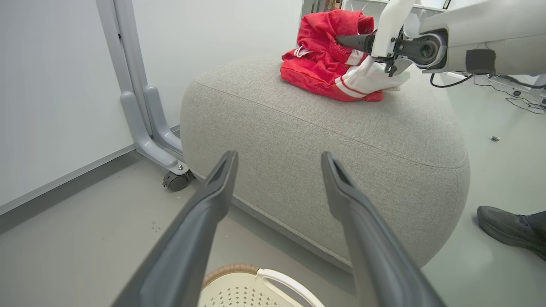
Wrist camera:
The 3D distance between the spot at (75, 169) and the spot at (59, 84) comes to 23 cm.
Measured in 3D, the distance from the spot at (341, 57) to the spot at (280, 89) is 12 cm.
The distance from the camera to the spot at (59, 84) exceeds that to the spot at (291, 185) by 8 cm.
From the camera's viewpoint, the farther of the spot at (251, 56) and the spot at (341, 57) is the spot at (251, 56).
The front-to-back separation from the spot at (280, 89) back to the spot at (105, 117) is 17 cm.
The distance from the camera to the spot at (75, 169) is 54 cm.
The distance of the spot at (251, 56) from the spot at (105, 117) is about 44 cm.
